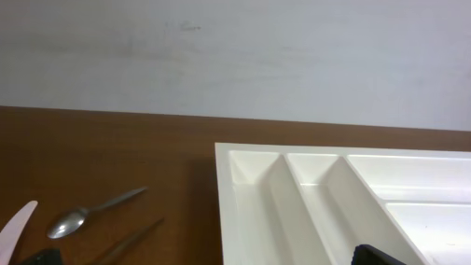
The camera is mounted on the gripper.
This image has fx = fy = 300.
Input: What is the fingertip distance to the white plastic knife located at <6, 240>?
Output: approx. 12.2 inches
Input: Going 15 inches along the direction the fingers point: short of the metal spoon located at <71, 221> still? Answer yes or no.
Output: no
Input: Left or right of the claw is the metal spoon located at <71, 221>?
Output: left
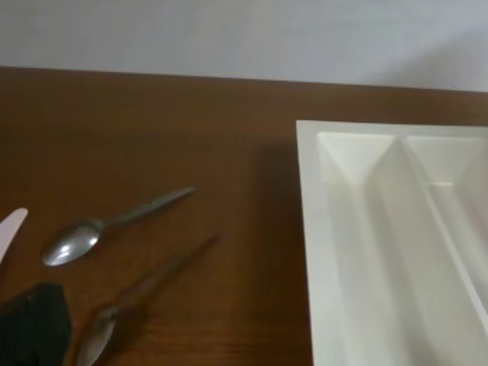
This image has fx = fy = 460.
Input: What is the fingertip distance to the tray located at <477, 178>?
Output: approx. 14.2 inches
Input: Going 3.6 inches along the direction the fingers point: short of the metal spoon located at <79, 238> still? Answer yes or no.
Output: yes
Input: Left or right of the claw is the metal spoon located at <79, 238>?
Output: left
